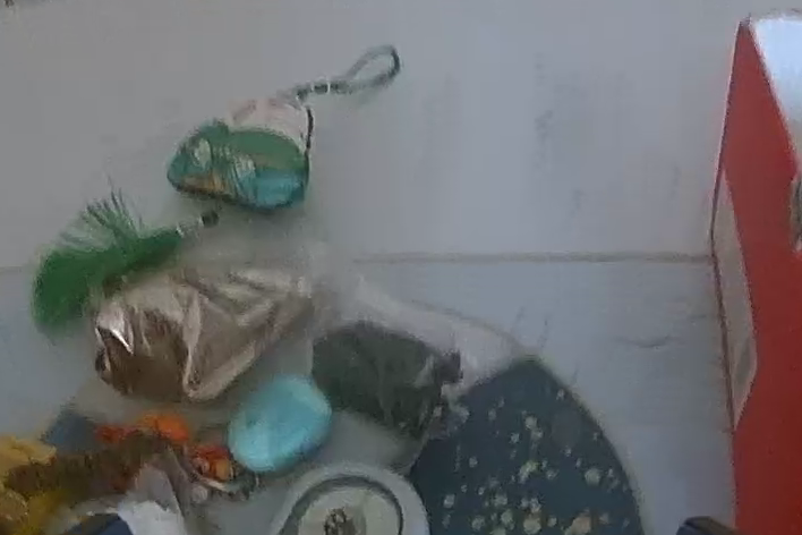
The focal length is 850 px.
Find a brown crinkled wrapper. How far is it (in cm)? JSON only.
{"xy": [177, 334], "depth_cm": 30.3}
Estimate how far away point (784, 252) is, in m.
0.231
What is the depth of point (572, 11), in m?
0.499
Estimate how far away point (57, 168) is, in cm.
45.9
